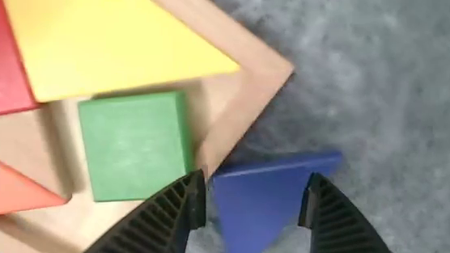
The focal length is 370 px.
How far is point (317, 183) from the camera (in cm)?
11.6
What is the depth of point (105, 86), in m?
0.123
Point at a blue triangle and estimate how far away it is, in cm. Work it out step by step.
Pixel: (261, 195)
Opposite edges: (229, 164), (292, 221)
Size in pixels = √((292 − 229)² + (221 − 164)²) = 85 px
Actual size ≈ 3.3 cm
Depth = focal length × actual size / size in pixels = 370 × 3.3 / 85 = 14.4 cm
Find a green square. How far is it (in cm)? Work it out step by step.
Pixel: (133, 145)
Opposite edges: (85, 152), (191, 141)
Size in pixels = √((191 − 85)² + (152 − 141)²) = 107 px
Actual size ≈ 3.7 cm
Depth = focal length × actual size / size in pixels = 370 × 3.7 / 107 = 12.8 cm
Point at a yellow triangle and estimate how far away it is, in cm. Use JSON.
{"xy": [98, 20], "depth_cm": 11.7}
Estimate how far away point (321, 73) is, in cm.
13.5
